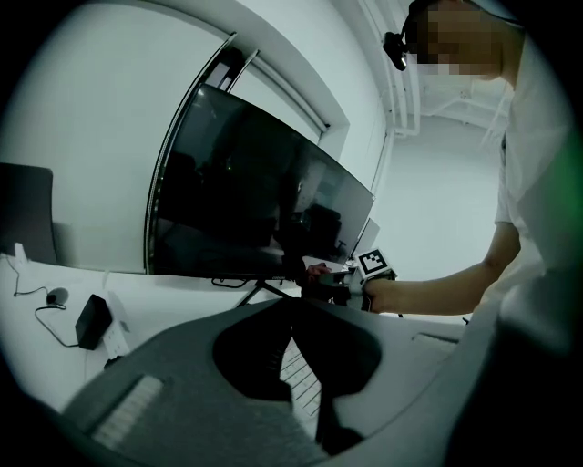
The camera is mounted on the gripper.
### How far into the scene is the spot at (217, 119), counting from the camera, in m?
0.180 m.

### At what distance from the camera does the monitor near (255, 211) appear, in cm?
It's 28.0 cm away.

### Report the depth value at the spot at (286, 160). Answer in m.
The depth is 0.272 m.

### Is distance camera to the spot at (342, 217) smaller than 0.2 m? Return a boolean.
False

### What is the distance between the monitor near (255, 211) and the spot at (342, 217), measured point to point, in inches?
Estimated: 11.2 in.

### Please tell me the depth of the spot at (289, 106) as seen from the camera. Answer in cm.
Looks like 66.1 cm.

